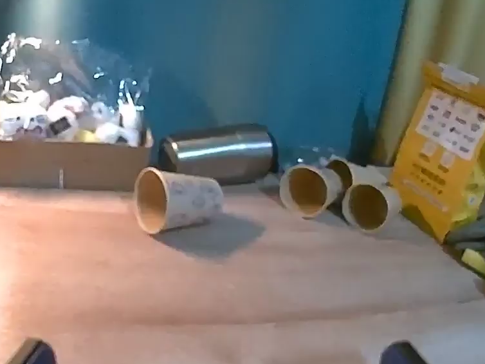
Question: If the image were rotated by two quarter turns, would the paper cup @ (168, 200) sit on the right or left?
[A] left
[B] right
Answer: B

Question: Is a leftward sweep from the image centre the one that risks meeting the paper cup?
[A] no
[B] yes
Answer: B

